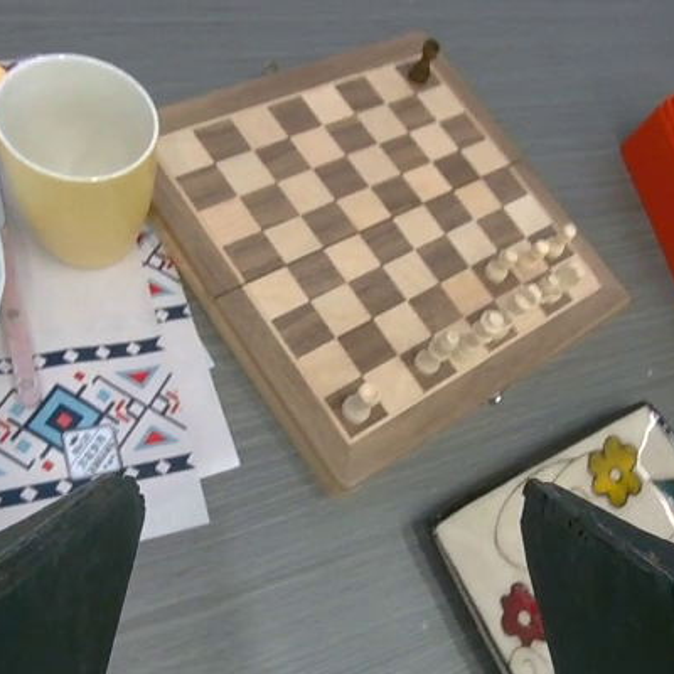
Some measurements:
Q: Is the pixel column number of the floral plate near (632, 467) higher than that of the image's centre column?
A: Yes.
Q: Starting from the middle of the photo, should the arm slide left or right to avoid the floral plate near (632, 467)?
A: Left.
